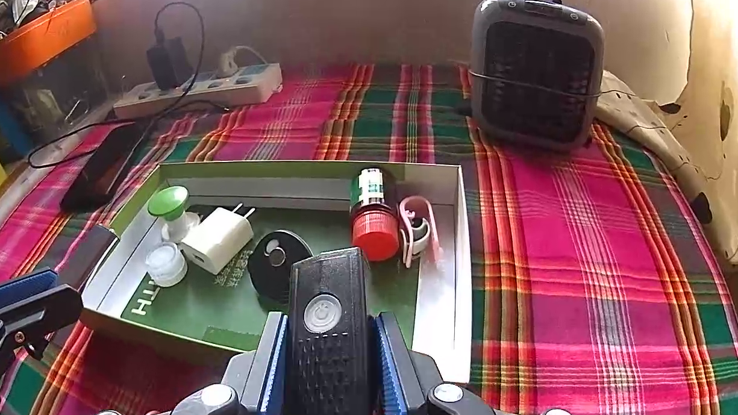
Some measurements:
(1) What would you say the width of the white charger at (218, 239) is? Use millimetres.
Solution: Just about 48 mm.
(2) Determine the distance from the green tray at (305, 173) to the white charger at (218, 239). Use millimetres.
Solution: Looks like 78 mm.
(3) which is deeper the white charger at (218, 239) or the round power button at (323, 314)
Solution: Probably the white charger.
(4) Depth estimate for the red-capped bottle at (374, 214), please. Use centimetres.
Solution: Around 21.9 cm.
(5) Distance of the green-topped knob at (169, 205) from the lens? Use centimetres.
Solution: Approximately 25.1 cm.
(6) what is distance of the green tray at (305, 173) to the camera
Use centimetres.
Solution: 26.3 cm, roughly.
